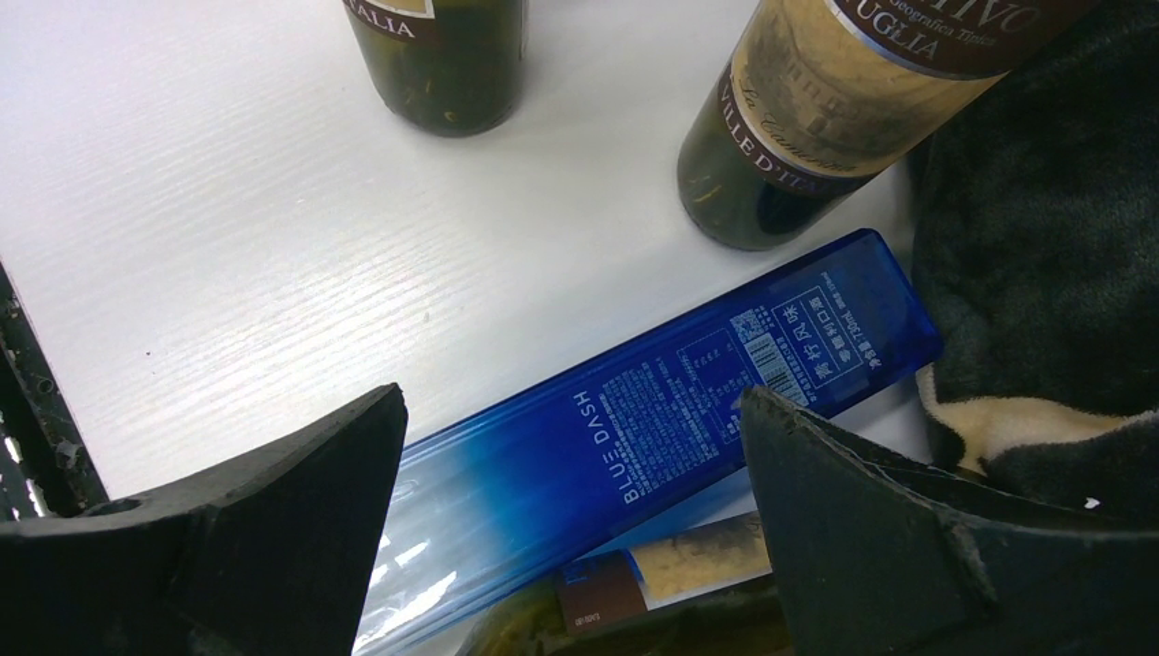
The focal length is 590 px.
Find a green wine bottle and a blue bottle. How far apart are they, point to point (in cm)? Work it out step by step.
Green wine bottle: pixel (444, 47), depth ≈ 22.2 cm
Blue bottle: pixel (552, 470), depth ≈ 20.3 cm
Gap in the image plane ≈ 16.1 cm
Depth gap = 22.2 − 20.3 = 1.9 cm
Distance = √(gap in the image plane² + depth gap²) = √(16.1² + 1.9²) = 16.2 cm
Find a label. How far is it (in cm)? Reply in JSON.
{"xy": [621, 584], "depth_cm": 19.7}
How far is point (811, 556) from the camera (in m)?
0.105
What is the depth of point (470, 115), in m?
0.271
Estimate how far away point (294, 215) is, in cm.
27.3
